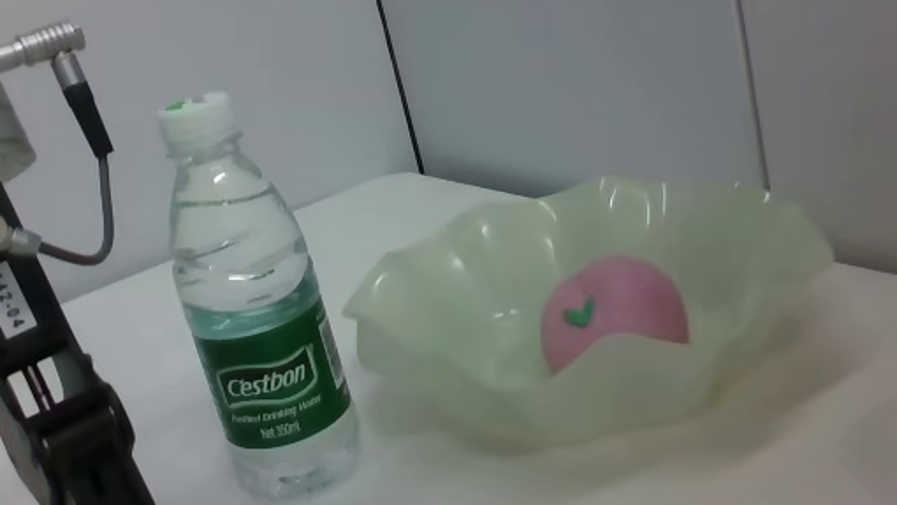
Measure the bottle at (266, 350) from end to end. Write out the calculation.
True span ≈ 17.8 cm
Endpoints: (191, 99), (309, 491)
Span in the image = sqrt((309 - 191)^2 + (491 - 99)^2) = 409 px
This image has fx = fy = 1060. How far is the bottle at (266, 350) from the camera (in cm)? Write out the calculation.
Distance from the camera = focal length * true span / span in the image = 1060 * 17.8 / 409 = 46.1 cm
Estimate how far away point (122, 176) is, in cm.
85.4
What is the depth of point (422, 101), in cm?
91.8
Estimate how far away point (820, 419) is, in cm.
42.5
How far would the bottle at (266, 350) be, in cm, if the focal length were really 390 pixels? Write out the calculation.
Distance from the camera = focal length * true span / span in the image = 390 * 17.8 / 409 = 17.0 cm
